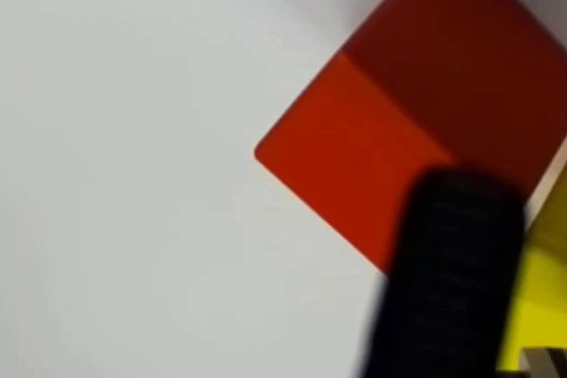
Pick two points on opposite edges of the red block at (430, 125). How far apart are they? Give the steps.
True span ≈ 6.9 cm
Edges: (336, 231), (530, 14)
Span in the image = √((530 - 336)² + (231 - 14)²) = 291 px
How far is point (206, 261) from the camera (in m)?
0.358
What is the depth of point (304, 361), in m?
0.388
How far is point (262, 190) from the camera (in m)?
0.297
